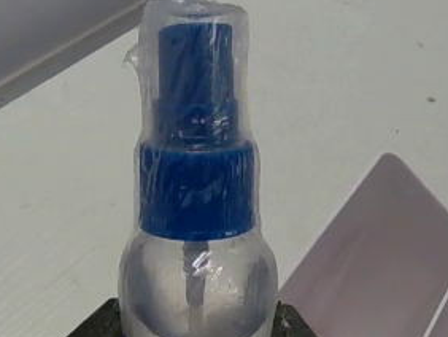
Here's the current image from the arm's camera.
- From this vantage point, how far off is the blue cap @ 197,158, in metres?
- About 0.111 metres.
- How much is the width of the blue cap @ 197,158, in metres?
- About 0.017 metres.
